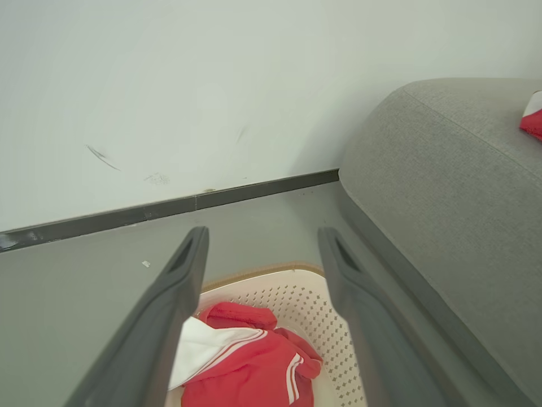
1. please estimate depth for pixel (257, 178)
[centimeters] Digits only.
67.7
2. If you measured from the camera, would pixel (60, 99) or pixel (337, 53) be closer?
pixel (60, 99)
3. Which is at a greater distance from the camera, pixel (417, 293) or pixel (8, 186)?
pixel (417, 293)
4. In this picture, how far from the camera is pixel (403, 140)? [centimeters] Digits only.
46.3
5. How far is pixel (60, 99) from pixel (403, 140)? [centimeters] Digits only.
53.3
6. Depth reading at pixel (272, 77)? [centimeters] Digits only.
49.4
